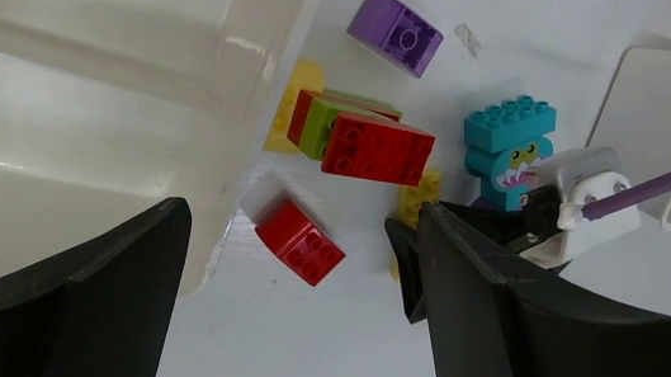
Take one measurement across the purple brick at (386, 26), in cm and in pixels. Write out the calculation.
True size ≈ 5.6 cm
Opposite edges: (360, 9), (431, 55)
Size in the image = √((431 - 360)² + (55 - 9)²) = 85 px
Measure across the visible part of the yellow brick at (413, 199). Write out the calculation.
True size ≈ 4.9 cm
Opposite edges: (398, 219), (437, 170)
Size in the image = √((437 - 398)² + (219 - 170)²) = 63 px
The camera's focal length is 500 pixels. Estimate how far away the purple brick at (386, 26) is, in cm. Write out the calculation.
Depth = focal length × true size / size in the image = 500 × 5.6 / 85 = 32.9 cm
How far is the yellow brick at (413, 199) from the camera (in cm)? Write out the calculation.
Depth = focal length × true size / size in the image = 500 × 4.9 / 63 = 38.9 cm
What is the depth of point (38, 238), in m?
0.23
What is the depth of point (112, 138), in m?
0.28
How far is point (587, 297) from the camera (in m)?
0.08
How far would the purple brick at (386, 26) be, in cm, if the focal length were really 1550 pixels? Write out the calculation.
Depth = focal length × true size / size in the image = 1550 × 5.6 / 85 = 102.1 cm
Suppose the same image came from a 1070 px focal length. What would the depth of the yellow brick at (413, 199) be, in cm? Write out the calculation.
Depth = focal length × true size / size in the image = 1070 × 4.9 / 63 = 83.2 cm
